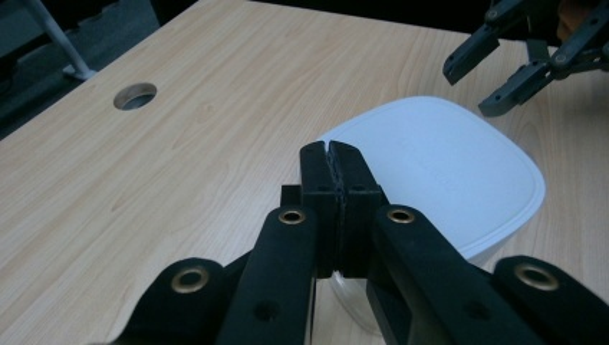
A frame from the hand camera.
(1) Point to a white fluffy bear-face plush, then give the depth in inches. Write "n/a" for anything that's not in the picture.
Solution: n/a
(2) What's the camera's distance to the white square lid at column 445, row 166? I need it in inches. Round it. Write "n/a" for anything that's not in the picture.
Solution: 4
